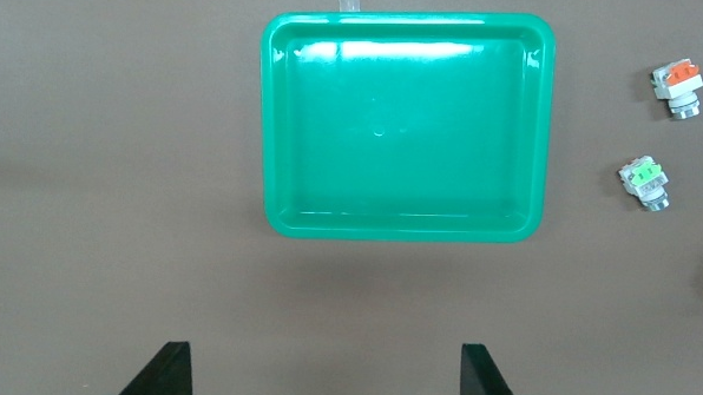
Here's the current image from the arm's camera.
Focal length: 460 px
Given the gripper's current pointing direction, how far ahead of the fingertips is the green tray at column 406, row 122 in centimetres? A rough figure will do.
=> 41
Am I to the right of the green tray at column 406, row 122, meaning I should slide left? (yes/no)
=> No
